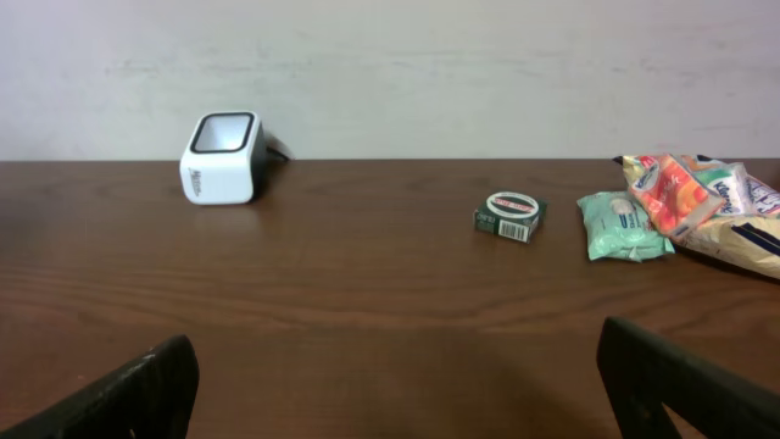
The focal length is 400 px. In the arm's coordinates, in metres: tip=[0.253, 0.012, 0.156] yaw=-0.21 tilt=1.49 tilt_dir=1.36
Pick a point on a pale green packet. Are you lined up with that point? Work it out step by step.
Pale green packet: at (624, 228)
Where the gripper would land if it went straight down: below the image
Offset right in the image: about 0.228 m
Offset up in the image: about 0.263 m
Image right, in the arm's axes = (cos(yaw), sin(yaw)) = (cos(-0.21), sin(-0.21)) = (0.978, -0.208)
Image up, in the arm's axes = (-sin(yaw), cos(yaw)) = (0.208, 0.978)
Move = offset right * image right + offset up * image up = 0.228 * (0.978, -0.208) + 0.263 * (0.208, 0.978) = (0.278, 0.210) m
New position = tip + move = (0.253, 0.012) + (0.278, 0.210) = (0.531, 0.222) m
Distance to move = sqrt(0.278^2 + 0.210^2) = 0.348 m
Lined up (within 0.02 m)? 0.348 >= 0.02, so no
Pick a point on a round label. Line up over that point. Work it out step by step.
Round label: at (511, 211)
Where the gripper would land if it went straight down: below the image
Offset right in the image: about 0.132 m
Offset up in the image: about 0.315 m
Image right, in the arm's axes = (cos(yaw), sin(yaw)) = (cos(-0.21), sin(-0.21)) = (0.978, -0.208)
Image up, in the arm's axes = (-sin(yaw), cos(yaw)) = (0.208, 0.978)
Move = offset right * image right + offset up * image up = 0.132 * (0.978, -0.208) + 0.315 * (0.208, 0.978) = (0.195, 0.281) m
New position = tip + move = (0.253, 0.012) + (0.195, 0.281) = (0.448, 0.293) m
Distance to move = sqrt(0.195^2 + 0.281^2) = 0.342 m
Lined up to begin with (within 0.02 m)? 0.342 >= 0.02, so no
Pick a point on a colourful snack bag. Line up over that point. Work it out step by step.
Colourful snack bag: at (707, 201)
Where the gripper would land if it went straight down: below the image
Offset right in the image: about 0.281 m
Offset up in the image: about 0.243 m
Image right, in the arm's axes = (cos(yaw), sin(yaw)) = (cos(-0.21), sin(-0.21)) = (0.978, -0.208)
Image up, in the arm's axes = (-sin(yaw), cos(yaw)) = (0.208, 0.978)
Move = offset right * image right + offset up * image up = 0.281 * (0.978, -0.208) + 0.243 * (0.208, 0.978) = (0.325, 0.179) m
New position = tip + move = (0.253, 0.012) + (0.325, 0.179) = (0.578, 0.191) m
Distance to move = sqrt(0.325^2 + 0.179^2) = 0.371 m
Lined up to begin with (within 0.02 m)? 0.371 >= 0.02, so no
